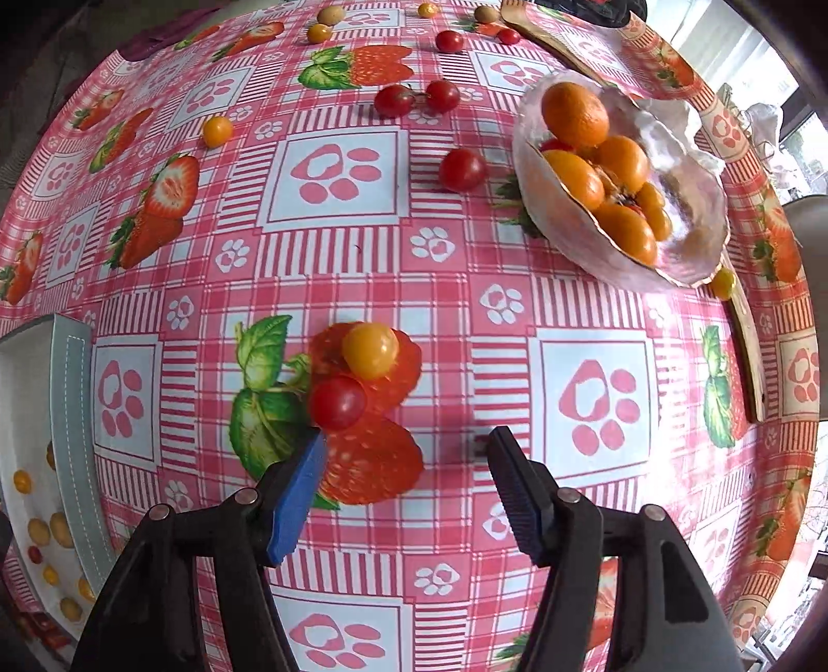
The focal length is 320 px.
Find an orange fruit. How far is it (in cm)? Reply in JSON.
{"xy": [573, 171], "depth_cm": 10.8}
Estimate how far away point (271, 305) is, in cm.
13.3
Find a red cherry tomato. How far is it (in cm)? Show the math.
Position in the image: (337, 400)
Edge pixels: (308, 413), (365, 393)
Apparent size = sqrt((365 - 308)^2 + (413 - 393)^2) = 60 px
True size: about 2.4 cm
Depth = focal length * true size / apparent size = 320 * 2.4 / 60 = 12.8 cm
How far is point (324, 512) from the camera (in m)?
0.119
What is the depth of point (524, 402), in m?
0.127
